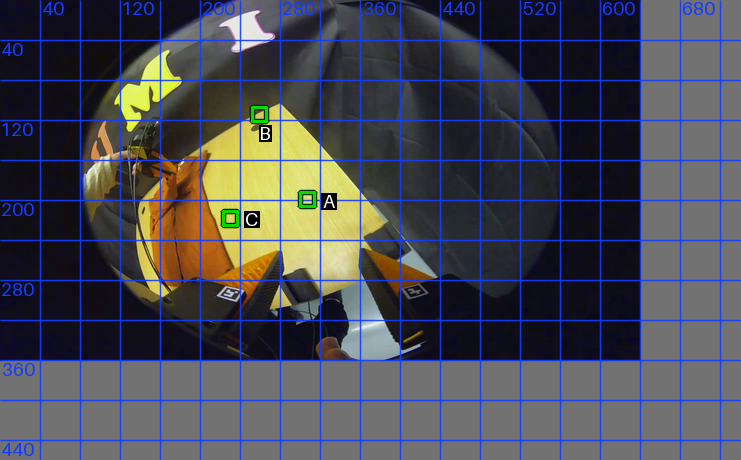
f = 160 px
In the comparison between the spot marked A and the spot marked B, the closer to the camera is the spot marked A.
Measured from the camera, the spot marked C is 13.9 inches away.
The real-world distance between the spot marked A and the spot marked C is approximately 8.2 inches.
